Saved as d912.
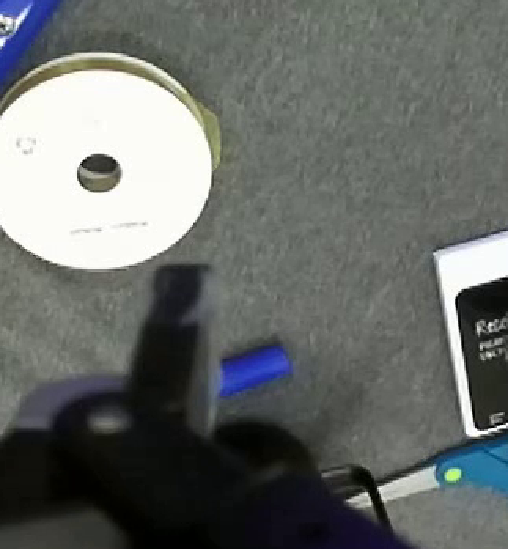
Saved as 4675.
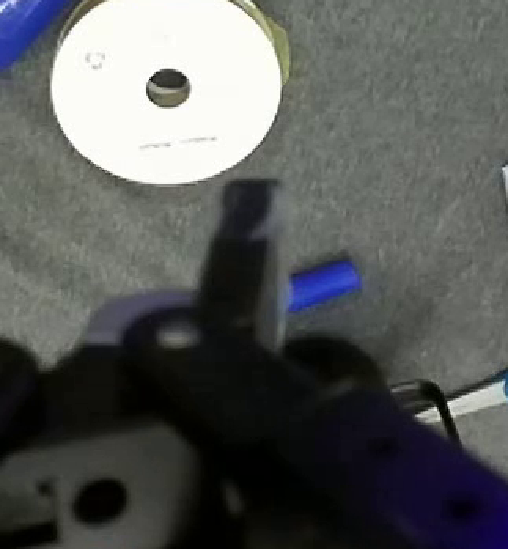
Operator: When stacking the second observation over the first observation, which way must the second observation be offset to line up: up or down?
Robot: Down
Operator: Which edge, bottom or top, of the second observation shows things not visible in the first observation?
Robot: Bottom
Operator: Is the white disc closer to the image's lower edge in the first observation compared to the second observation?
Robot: Yes
